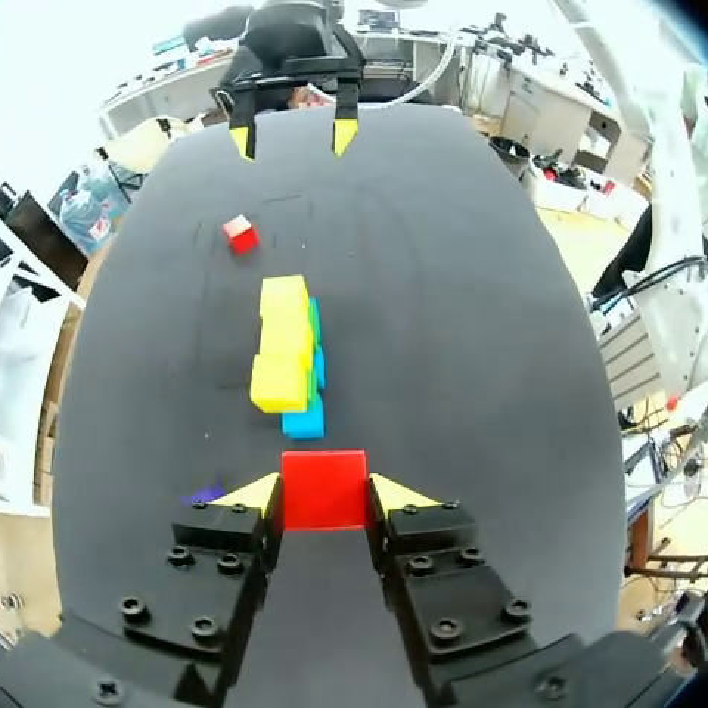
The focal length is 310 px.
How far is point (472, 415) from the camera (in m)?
0.257
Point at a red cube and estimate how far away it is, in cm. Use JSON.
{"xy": [239, 229], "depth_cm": 33.4}
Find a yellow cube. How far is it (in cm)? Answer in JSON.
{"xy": [278, 376], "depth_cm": 19.3}
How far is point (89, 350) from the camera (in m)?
0.330
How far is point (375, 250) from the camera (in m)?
0.338
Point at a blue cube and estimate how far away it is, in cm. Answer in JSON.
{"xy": [301, 427], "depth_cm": 24.0}
